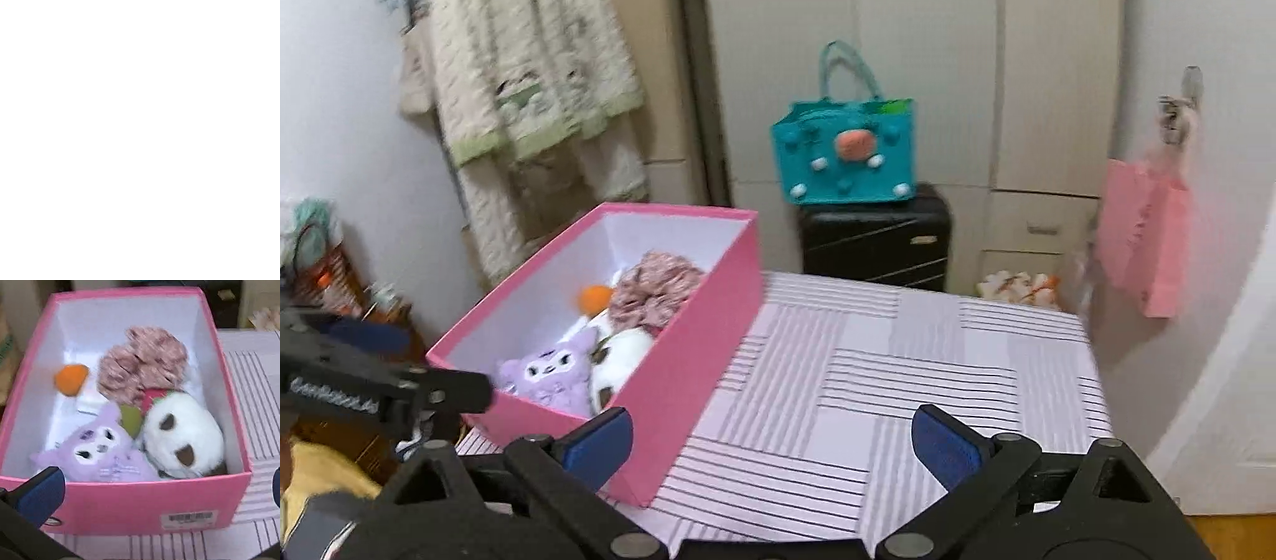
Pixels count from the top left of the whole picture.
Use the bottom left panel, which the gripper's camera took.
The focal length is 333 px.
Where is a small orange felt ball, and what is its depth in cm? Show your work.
Position in the image: (71, 378)
Edges: (61, 393), (78, 364)
Size in pixels = sqrt((78 - 61)^2 + (393 - 364)^2) = 34 px
True size: about 4.6 cm
Depth = focal length * true size / size in pixels = 333 * 4.6 / 34 = 45.1 cm
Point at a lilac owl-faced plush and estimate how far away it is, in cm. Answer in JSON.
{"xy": [99, 451], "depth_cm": 31.6}
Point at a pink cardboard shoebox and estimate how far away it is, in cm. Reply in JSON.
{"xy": [117, 509], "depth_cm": 25.9}
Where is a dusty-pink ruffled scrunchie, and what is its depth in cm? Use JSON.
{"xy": [144, 363], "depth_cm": 40.0}
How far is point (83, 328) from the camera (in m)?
0.469
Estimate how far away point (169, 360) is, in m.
0.397
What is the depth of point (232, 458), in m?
0.289
